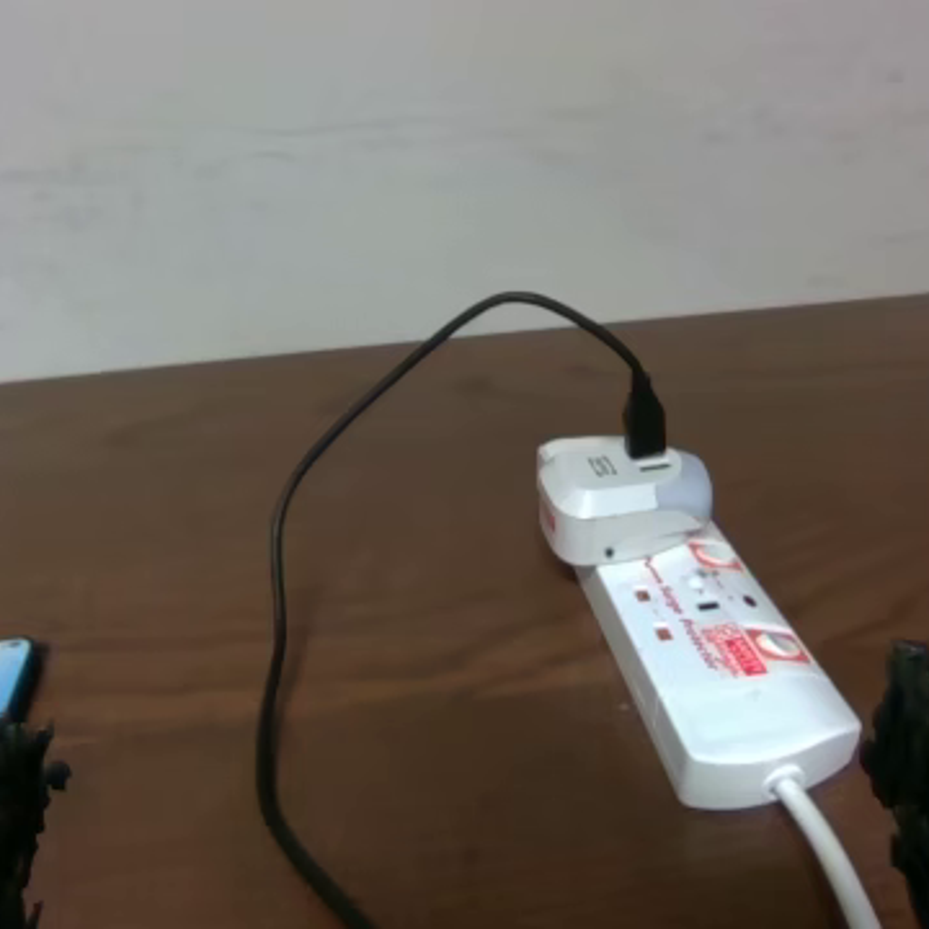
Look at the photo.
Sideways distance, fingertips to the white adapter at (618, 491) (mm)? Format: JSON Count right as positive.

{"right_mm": 77}

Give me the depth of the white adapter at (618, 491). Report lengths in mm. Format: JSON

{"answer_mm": 339}

